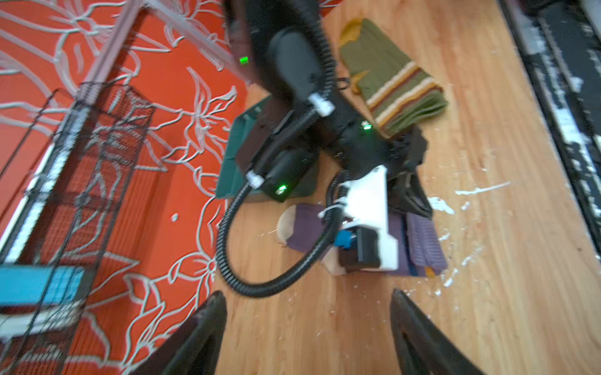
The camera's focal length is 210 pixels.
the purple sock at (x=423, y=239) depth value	9.9 in
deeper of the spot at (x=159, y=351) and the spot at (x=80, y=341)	the spot at (x=80, y=341)
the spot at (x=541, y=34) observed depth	9.8 in
